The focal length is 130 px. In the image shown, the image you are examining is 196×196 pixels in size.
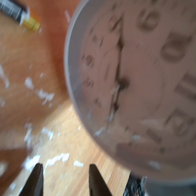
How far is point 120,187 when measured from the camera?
0.848 ft

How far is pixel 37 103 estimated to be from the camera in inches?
4.14

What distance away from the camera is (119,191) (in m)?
0.252

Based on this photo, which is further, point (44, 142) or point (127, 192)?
point (127, 192)

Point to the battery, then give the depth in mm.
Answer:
(4, 4), 75 mm

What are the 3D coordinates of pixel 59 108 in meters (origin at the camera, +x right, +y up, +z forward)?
(-0.041, -0.011, 0.129)

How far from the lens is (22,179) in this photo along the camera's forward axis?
0.298ft

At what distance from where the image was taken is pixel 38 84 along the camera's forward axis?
10.7 cm

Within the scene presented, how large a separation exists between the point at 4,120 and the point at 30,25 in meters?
0.073

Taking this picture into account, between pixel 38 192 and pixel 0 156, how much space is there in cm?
3.7

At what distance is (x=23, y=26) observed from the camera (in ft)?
0.316

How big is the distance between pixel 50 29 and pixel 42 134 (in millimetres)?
98

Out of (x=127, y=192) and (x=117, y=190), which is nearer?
(x=117, y=190)

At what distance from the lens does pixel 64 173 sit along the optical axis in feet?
0.431

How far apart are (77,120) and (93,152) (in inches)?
2.26

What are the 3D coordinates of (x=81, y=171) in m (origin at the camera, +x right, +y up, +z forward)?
(-0.021, -0.086, 0.158)

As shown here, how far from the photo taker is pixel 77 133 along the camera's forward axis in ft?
0.502

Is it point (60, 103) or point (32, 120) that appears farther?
point (60, 103)
